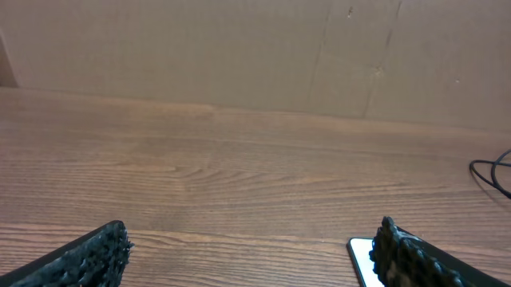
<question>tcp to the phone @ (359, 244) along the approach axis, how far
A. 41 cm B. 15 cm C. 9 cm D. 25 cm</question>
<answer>B.</answer>
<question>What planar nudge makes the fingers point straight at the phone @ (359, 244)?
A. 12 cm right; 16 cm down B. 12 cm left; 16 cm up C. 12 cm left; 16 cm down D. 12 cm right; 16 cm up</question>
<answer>A.</answer>
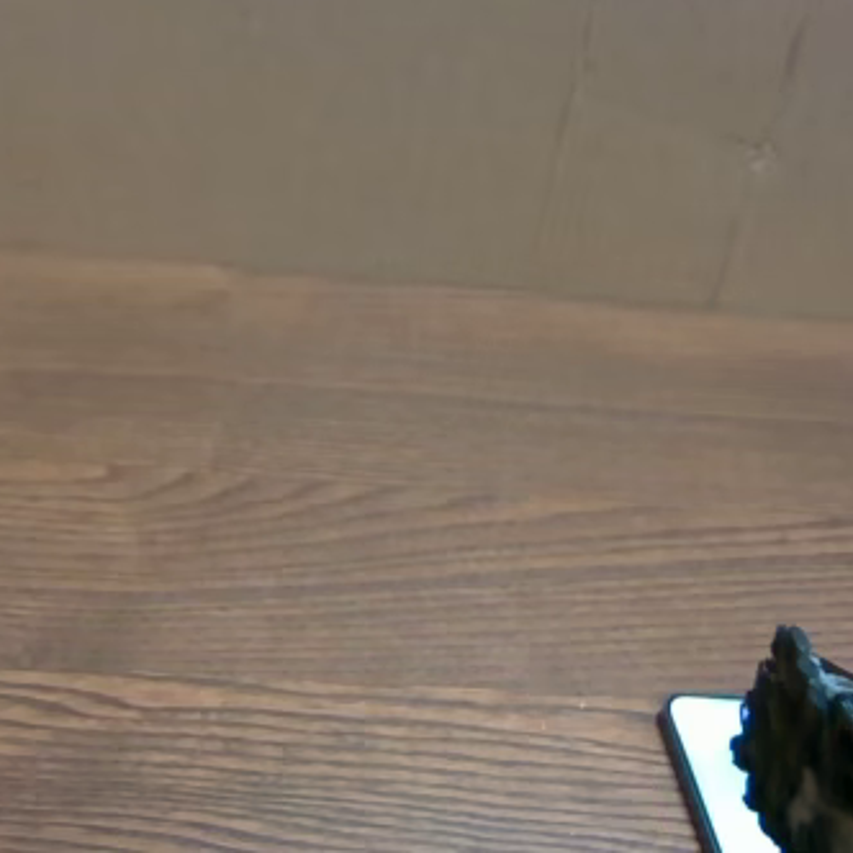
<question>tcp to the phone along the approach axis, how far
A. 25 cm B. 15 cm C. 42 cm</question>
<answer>B.</answer>
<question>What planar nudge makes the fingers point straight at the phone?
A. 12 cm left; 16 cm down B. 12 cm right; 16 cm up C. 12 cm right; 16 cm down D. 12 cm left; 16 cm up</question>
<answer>C.</answer>
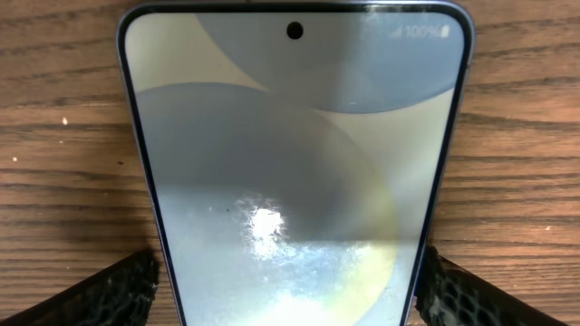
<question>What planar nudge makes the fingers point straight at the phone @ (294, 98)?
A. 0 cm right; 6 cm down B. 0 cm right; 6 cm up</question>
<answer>B.</answer>
